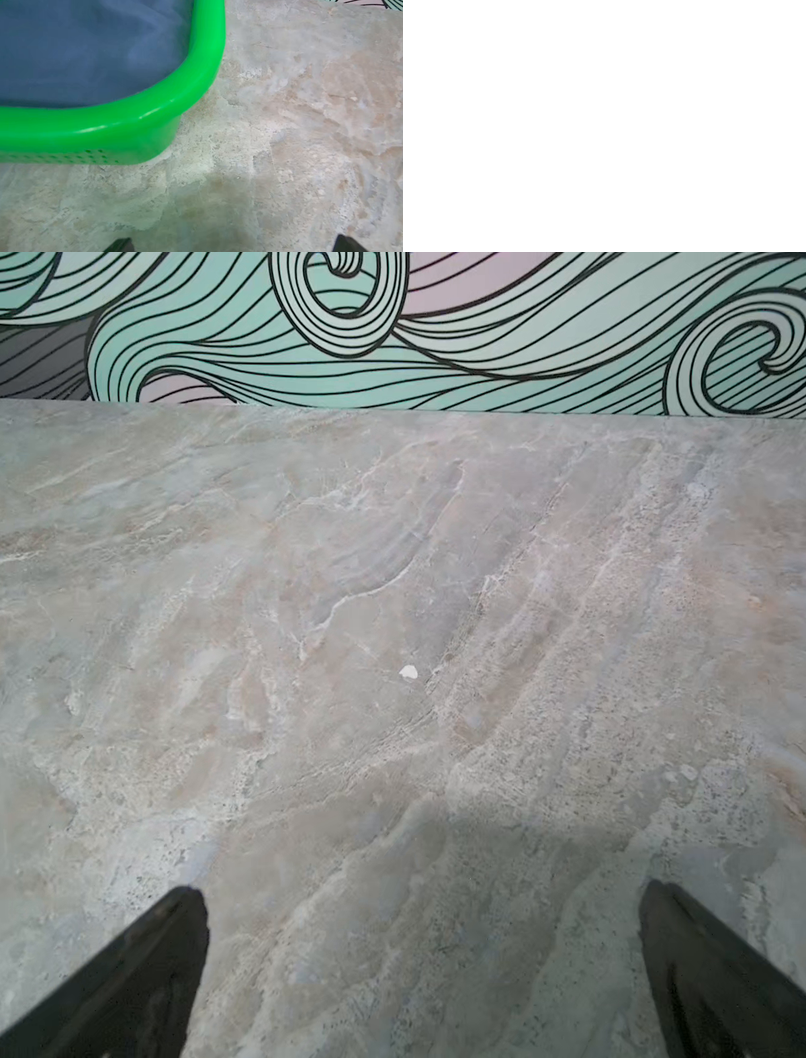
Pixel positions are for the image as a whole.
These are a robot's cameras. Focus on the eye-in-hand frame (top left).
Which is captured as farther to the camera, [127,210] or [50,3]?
[50,3]

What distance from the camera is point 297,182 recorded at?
0.16 meters

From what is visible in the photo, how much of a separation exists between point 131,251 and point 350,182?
0.17 metres

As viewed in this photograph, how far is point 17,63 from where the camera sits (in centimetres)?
16.8

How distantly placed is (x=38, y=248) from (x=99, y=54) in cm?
12.7

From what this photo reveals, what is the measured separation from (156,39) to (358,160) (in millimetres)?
196

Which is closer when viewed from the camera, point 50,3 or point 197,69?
point 197,69

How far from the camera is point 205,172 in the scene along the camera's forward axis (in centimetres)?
17.0

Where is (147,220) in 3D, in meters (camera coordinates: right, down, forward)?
(-0.036, 0.062, 0.153)

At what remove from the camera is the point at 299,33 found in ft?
0.91

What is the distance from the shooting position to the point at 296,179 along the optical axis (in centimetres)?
16.4

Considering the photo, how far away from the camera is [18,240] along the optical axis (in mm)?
154

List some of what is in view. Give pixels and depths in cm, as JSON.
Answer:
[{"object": "t-shirt", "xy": [67, 36], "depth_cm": 17.8}, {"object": "basket", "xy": [100, 127], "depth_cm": 8.3}]

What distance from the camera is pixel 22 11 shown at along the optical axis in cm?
19.6

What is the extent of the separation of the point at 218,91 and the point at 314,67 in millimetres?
125

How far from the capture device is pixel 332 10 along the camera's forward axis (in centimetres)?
32.3

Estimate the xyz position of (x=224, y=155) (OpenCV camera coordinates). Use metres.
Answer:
(0.020, 0.024, 0.177)

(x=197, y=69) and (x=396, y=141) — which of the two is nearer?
(x=197, y=69)
